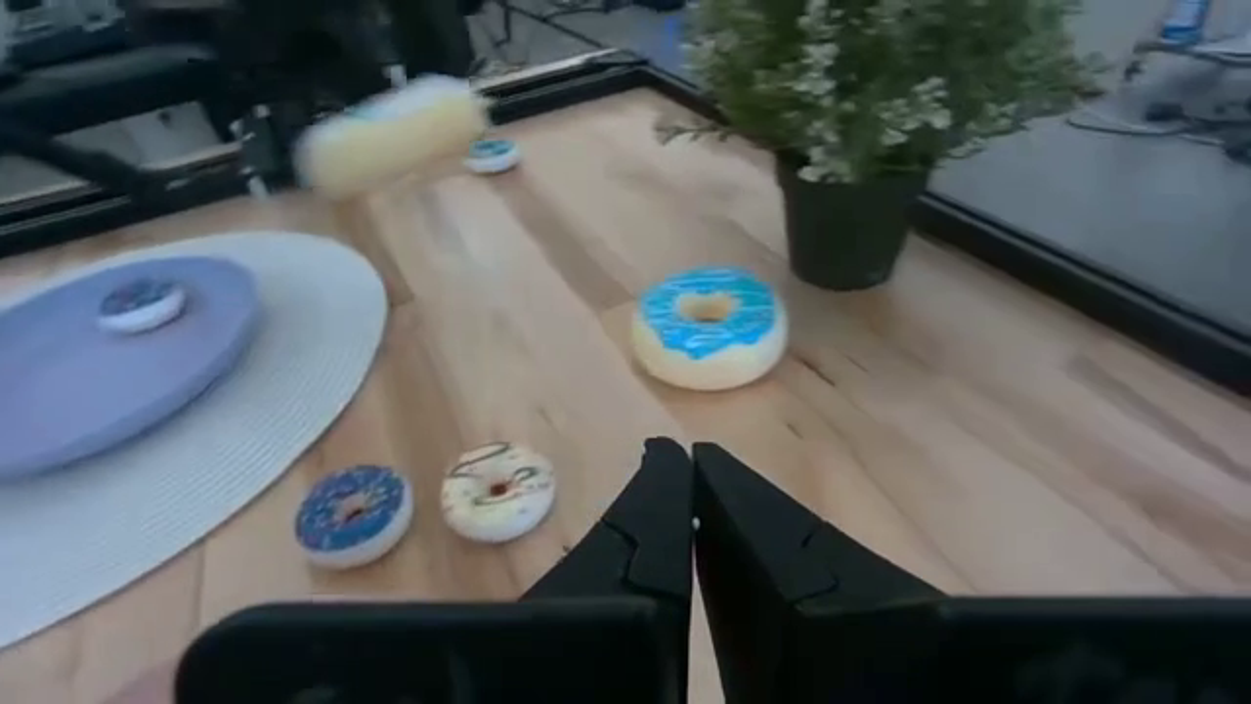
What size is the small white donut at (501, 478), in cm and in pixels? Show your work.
Physical size ≈ 4.7 cm
Edge pixels: (442, 492), (554, 492)
Size in the image = 554 − 442 = 112 px
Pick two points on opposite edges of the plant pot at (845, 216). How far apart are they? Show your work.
Physical size ≈ 6.5 cm
Edge pixels: (786, 222), (905, 234)
Size in the image = √((905 − 786)² + (234 − 222)²) = 120 px
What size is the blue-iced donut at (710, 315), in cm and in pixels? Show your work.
Physical size ≈ 7.7 cm
Edge pixels: (634, 328), (786, 328)
Size in the image = 786 − 634 = 152 px
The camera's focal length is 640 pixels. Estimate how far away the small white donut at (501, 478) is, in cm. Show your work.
Distance = focal length × physical size / size in the image = 640 × 4.7 / 112 = 26.9 cm
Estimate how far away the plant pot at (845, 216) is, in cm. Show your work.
Distance = focal length × physical size / size in the image = 640 × 6.5 / 120 = 34.7 cm
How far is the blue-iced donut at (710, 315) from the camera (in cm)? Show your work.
Distance = focal length × physical size / size in the image = 640 × 7.7 / 152 = 32.4 cm
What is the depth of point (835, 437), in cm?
29.2
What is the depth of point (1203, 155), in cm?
216.8
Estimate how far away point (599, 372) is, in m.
0.344
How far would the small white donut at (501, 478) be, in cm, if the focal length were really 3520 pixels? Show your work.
Distance = focal length × physical size / size in the image = 3520 × 4.7 / 112 = 147.7 cm
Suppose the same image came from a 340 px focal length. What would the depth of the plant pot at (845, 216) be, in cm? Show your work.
Distance = focal length × physical size / size in the image = 340 × 6.5 / 120 = 18.4 cm
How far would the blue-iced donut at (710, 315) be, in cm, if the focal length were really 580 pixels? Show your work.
Distance = focal length × physical size / size in the image = 580 × 7.7 / 152 = 29.4 cm
